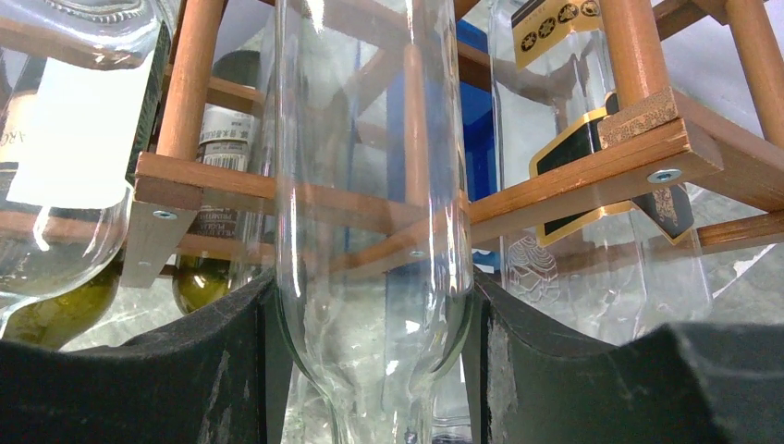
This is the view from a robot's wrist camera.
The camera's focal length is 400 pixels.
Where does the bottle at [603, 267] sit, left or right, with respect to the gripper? Right, no doubt.
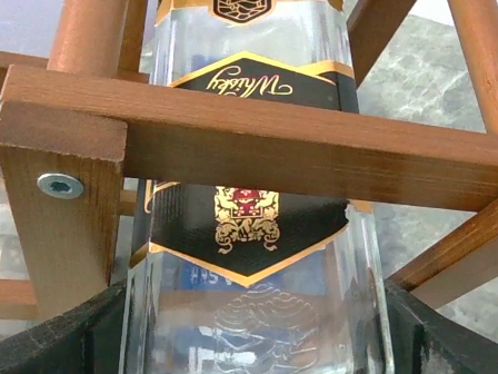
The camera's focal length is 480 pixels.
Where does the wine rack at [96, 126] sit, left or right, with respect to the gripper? Left, no doubt.
